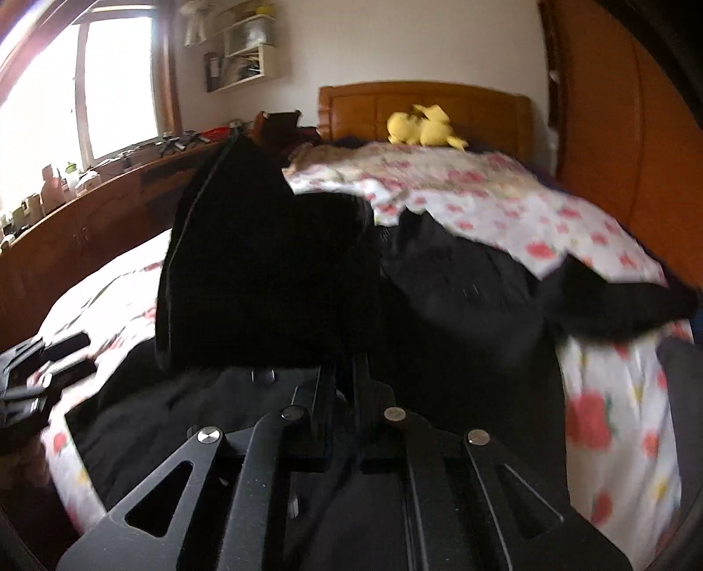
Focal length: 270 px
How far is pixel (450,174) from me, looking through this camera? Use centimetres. 100.4 centimetres.
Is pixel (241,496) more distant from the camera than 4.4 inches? No.
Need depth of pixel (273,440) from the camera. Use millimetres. 66 millimetres.
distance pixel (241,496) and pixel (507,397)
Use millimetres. 227 millimetres.
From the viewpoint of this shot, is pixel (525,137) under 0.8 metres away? No.
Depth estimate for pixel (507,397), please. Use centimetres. 19.4 centimetres.
